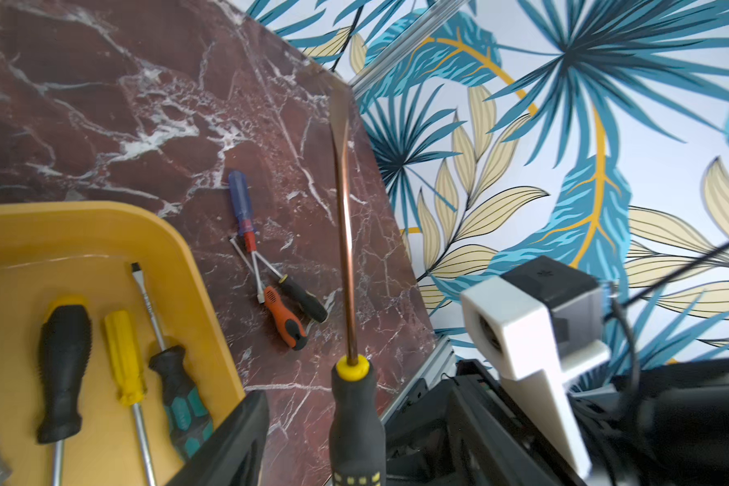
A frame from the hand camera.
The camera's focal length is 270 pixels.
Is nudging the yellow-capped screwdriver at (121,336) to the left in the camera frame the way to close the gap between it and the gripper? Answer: No
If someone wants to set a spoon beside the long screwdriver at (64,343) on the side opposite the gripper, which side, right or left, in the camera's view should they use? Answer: Left
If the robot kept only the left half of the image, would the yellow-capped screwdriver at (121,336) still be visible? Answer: Yes
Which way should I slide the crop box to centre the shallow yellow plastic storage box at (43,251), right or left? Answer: Left
